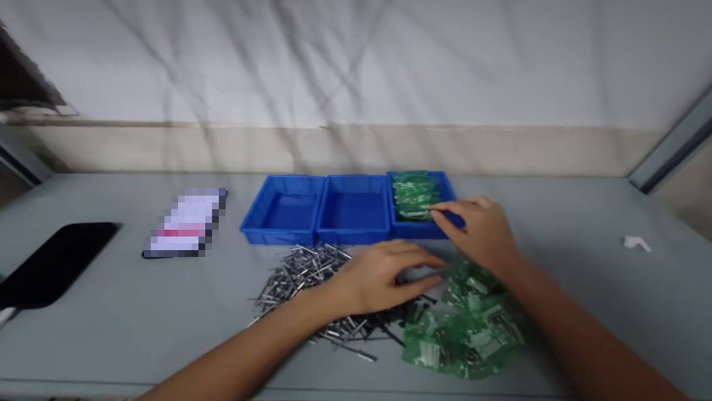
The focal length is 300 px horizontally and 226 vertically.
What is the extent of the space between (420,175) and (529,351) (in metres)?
0.29

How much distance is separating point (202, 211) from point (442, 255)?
37.0 cm

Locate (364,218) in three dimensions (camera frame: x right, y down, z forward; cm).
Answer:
(1.2, 3.3, 44.7)

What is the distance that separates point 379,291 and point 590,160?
19.56 inches

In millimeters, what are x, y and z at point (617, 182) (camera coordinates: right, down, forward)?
(474, -44, 551)

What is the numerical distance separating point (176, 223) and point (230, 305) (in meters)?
0.19

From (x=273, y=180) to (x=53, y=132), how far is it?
0.45m

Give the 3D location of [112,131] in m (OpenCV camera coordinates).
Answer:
(-0.443, -0.164, 0.516)

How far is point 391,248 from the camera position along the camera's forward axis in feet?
1.07

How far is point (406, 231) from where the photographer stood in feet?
1.39

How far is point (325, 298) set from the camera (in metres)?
0.31

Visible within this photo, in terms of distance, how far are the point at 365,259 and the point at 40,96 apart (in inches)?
25.09

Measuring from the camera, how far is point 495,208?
0.37 meters

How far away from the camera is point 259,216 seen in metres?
0.45

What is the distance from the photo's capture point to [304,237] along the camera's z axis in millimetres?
435

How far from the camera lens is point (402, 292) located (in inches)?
12.39

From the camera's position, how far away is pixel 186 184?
21.38 inches

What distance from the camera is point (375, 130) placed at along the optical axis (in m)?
0.49
